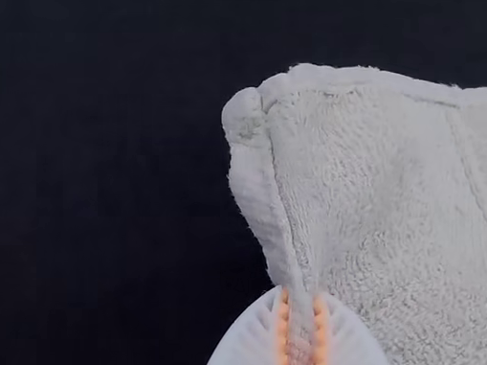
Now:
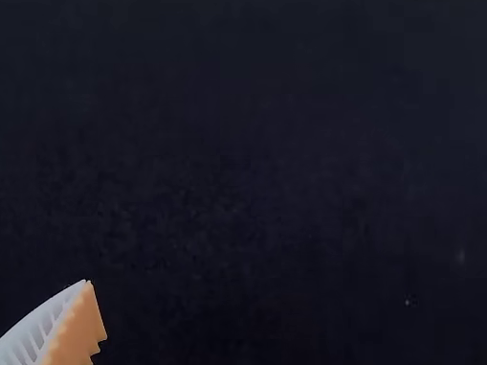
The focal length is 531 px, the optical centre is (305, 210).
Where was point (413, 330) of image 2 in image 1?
out of view
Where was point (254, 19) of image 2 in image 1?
[107, 86]
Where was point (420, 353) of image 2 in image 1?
out of view
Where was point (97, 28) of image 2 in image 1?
out of view
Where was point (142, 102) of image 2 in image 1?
out of view
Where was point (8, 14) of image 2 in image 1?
out of view
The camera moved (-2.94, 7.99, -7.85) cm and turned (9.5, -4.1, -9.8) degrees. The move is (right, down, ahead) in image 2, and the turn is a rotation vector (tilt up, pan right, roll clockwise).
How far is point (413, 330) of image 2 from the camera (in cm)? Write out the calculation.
Match in image 1: out of view, so can't triangulate
Depth by eye: about 20.7 cm
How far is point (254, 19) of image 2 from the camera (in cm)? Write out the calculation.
Match in image 1: (107, 86)
Lens distortion: too large to triangulate
Depth by eye: about 28.0 cm
